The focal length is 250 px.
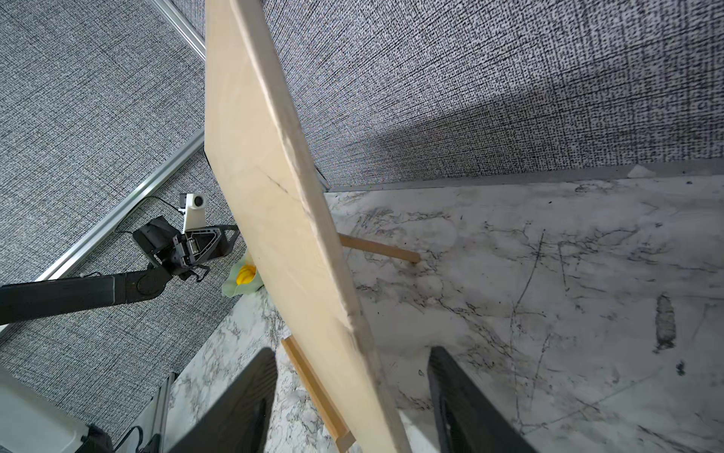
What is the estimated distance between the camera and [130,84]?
27.31 inches

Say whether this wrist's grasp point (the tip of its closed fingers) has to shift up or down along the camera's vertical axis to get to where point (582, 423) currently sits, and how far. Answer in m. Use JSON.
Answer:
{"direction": "down", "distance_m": 0.090}

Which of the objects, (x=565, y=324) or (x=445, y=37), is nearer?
(x=565, y=324)

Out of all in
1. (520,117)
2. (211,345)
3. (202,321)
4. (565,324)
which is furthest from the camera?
(202,321)

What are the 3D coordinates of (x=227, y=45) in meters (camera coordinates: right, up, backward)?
(-0.045, 0.058, -0.090)

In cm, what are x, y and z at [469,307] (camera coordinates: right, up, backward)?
(14.0, -9.7, -30.3)

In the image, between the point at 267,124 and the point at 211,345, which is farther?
the point at 211,345

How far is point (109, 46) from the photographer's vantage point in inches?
26.33

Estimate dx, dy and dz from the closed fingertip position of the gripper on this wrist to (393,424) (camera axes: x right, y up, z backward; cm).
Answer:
(1.7, -3.2, -1.4)

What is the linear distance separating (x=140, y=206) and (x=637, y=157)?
40.53 inches

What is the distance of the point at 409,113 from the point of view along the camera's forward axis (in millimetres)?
442

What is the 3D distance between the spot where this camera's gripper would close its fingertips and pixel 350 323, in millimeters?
14

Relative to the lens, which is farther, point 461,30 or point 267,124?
point 461,30

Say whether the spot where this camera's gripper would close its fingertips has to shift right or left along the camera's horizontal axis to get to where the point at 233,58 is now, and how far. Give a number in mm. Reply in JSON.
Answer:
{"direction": "left", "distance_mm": 44}

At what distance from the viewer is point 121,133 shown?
27.34 inches

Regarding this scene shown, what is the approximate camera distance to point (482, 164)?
42.1 centimetres

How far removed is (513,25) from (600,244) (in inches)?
9.17

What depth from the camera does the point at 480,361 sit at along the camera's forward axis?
10.17 inches

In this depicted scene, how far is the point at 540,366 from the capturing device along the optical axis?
0.22 metres

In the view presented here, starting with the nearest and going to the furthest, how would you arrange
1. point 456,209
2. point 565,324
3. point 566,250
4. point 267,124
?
1. point 267,124
2. point 565,324
3. point 566,250
4. point 456,209

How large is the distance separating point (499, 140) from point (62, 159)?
1.00 m

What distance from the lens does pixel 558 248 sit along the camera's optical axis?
0.911ft

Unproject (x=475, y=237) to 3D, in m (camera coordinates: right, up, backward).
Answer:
(0.177, -0.023, -0.365)

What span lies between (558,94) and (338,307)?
35.5 cm

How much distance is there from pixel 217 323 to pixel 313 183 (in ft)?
3.03

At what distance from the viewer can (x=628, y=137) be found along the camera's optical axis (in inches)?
11.00

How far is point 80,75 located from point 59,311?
0.57 metres
